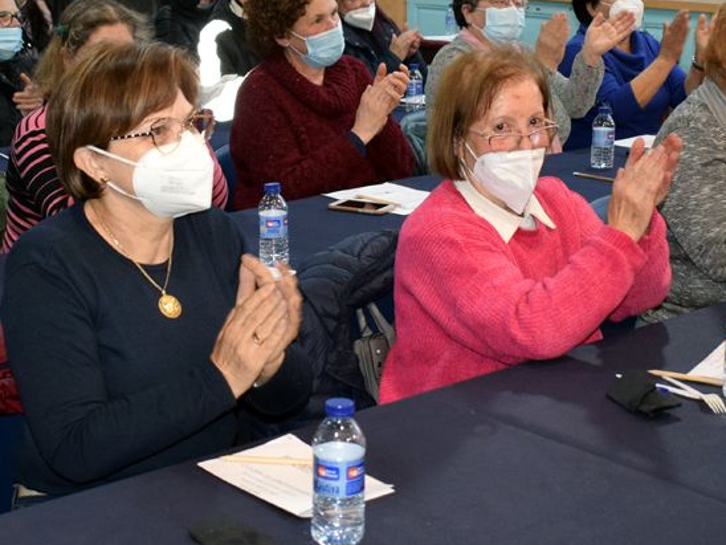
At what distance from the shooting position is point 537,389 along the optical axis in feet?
7.49

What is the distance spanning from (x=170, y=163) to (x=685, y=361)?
940mm

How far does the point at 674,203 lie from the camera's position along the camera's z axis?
122 inches

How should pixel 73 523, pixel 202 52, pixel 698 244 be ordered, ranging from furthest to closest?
pixel 202 52 → pixel 698 244 → pixel 73 523

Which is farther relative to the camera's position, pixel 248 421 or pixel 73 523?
pixel 248 421

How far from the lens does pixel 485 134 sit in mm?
2512

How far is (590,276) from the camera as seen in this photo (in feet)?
7.69

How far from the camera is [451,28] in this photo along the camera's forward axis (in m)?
9.34

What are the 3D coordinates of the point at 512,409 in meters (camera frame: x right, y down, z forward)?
(0.23, 0.21, 2.19)

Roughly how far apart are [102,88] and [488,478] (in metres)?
0.85

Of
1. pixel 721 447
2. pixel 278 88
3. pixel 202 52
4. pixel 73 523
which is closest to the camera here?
pixel 73 523

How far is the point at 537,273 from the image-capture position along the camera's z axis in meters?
2.58

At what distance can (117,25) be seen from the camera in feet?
13.5

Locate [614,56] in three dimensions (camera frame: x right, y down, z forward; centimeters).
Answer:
(93, -81, 533)

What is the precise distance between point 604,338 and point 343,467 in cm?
117

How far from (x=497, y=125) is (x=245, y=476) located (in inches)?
36.3

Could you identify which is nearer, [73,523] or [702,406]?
[73,523]

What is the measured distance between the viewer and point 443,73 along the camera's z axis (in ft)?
8.72

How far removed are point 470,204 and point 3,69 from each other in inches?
128

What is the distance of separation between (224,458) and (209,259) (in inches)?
17.1

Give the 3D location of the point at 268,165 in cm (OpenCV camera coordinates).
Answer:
(-28, -32, 418)

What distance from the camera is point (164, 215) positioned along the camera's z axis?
7.25ft

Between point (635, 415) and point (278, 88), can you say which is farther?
point (278, 88)
